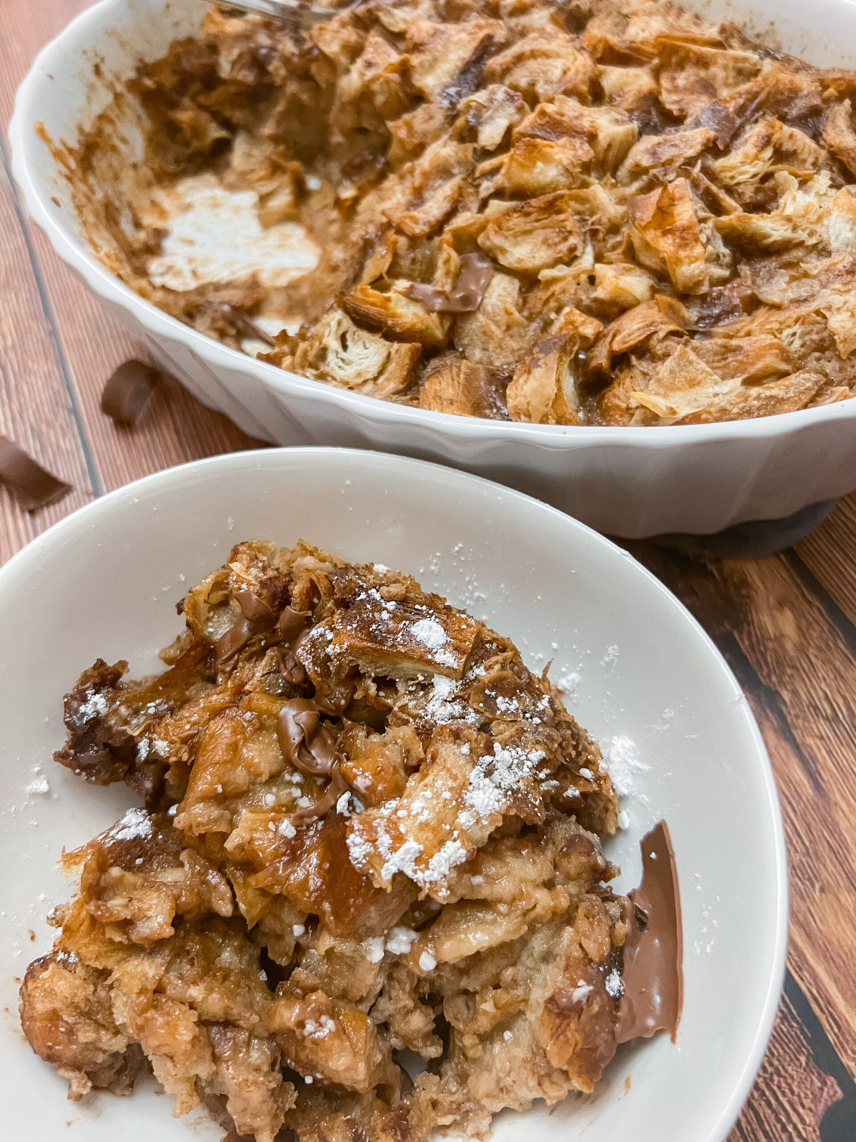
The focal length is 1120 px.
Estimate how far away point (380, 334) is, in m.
0.29
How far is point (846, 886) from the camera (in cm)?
25.0
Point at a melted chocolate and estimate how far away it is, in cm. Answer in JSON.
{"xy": [652, 947], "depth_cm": 22.0}
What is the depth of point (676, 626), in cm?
24.1
